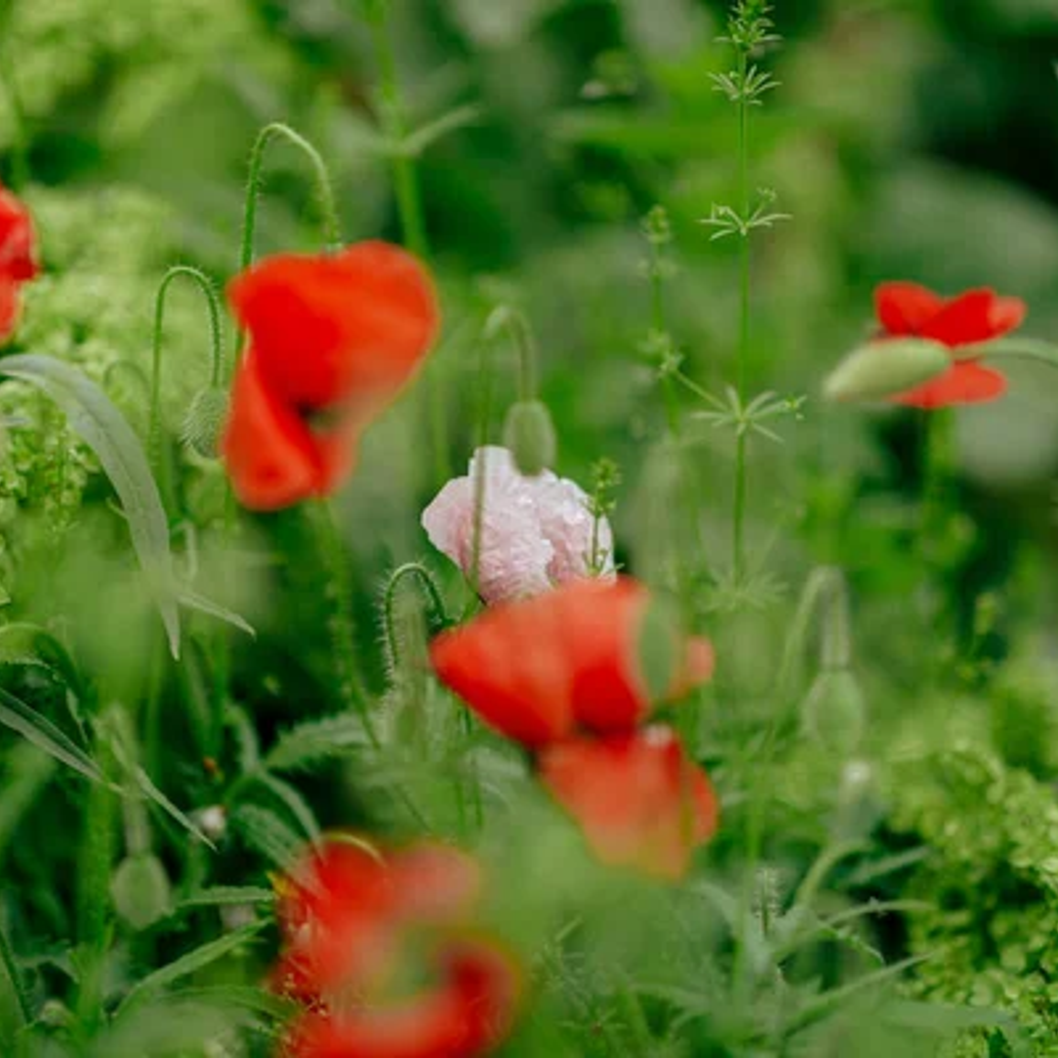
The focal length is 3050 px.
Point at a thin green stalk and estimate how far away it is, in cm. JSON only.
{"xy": [744, 326], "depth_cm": 88.1}
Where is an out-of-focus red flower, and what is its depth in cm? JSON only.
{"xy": [591, 715], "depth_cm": 72.5}
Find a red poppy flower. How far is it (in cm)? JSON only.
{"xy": [562, 662], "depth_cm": 71.8}
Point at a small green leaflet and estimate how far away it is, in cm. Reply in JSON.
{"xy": [115, 466], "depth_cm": 84.9}
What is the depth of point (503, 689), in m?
0.713
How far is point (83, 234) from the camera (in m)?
1.151
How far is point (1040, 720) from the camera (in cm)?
108.6
